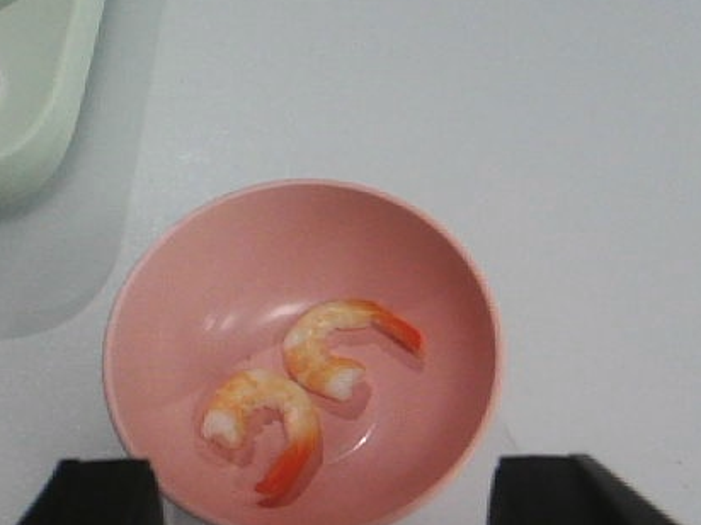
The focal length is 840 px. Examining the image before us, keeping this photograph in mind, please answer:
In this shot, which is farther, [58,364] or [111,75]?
[111,75]

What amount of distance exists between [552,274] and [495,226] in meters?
0.033

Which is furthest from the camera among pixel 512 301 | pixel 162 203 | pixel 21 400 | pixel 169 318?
pixel 162 203

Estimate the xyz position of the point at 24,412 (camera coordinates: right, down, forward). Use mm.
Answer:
(-133, 61, 335)

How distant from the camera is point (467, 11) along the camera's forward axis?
0.457 metres

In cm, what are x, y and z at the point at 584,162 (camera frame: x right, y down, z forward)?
(11.0, -4.7, 40.4)

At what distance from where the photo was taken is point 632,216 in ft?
1.271

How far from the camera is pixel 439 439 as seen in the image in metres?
0.304

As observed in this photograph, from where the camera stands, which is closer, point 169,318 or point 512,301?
point 169,318

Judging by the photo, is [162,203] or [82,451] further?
[162,203]

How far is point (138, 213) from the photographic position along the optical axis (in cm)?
38.7

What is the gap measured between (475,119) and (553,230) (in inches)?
2.81

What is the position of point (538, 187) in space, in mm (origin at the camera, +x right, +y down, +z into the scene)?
(87, -34, 396)

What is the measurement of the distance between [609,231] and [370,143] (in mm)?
118

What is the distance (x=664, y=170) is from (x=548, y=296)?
0.090m

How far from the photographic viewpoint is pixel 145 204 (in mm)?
390

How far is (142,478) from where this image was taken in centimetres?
10.3

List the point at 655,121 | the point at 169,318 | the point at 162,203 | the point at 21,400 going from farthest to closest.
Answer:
1. the point at 655,121
2. the point at 162,203
3. the point at 21,400
4. the point at 169,318

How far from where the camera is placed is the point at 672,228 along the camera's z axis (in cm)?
38.4

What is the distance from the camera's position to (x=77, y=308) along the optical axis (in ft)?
1.185

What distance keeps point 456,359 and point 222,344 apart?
95 mm

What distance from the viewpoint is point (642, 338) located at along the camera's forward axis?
35.5 cm

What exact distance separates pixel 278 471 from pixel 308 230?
0.313 feet
